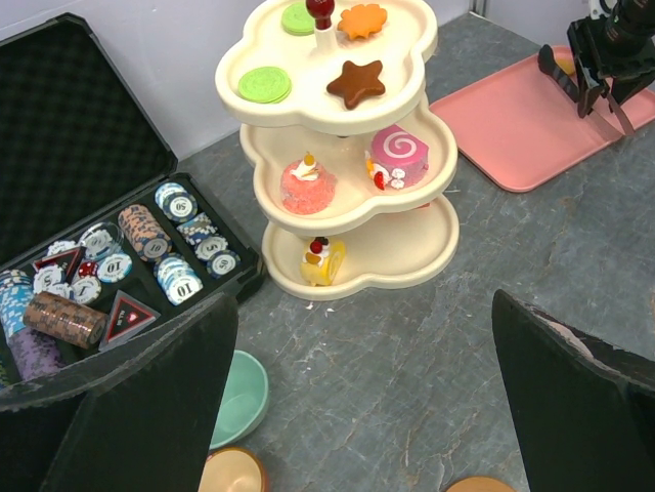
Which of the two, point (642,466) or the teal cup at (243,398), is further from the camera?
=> That's the teal cup at (243,398).
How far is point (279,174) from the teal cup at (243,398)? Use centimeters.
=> Just about 23.5 cm.
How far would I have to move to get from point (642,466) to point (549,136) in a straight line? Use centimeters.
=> My estimate is 64.4 cm.
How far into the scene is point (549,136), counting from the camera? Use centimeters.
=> Maybe 61.4 cm.
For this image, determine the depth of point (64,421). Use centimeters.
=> 6.8 cm or so.
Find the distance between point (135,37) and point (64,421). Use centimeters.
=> About 65.3 cm apart.
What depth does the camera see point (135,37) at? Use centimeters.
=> Looks like 60.7 cm.
